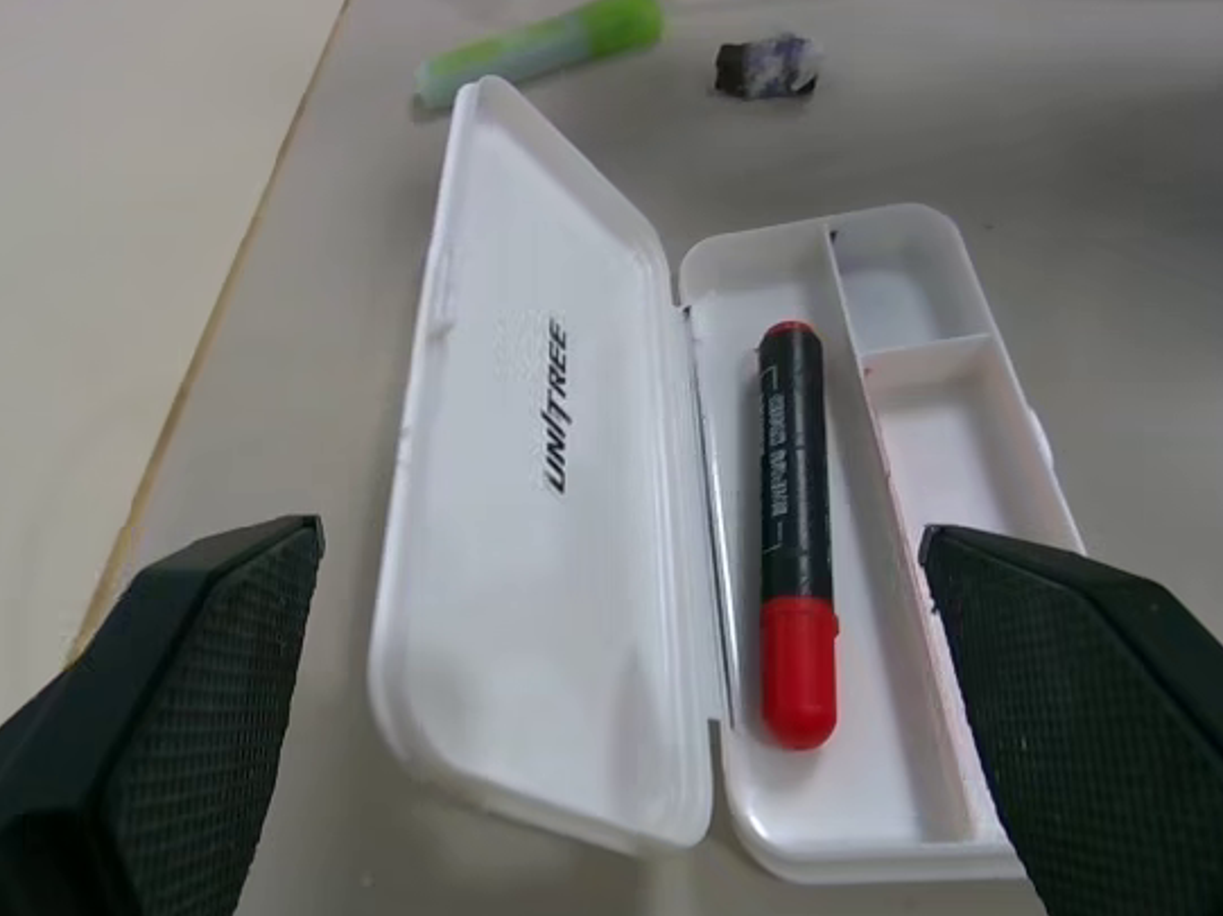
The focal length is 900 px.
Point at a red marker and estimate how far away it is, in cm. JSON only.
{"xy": [796, 534], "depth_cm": 21.4}
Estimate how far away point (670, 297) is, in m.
0.27
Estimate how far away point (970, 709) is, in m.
0.09
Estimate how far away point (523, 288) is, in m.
0.21
